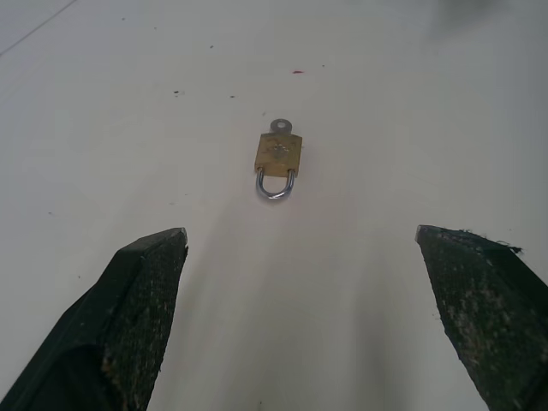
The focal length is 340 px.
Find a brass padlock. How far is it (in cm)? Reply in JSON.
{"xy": [278, 151], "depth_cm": 18.5}
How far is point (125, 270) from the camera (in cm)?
6.9
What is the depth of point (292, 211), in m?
0.174
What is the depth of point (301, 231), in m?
0.168
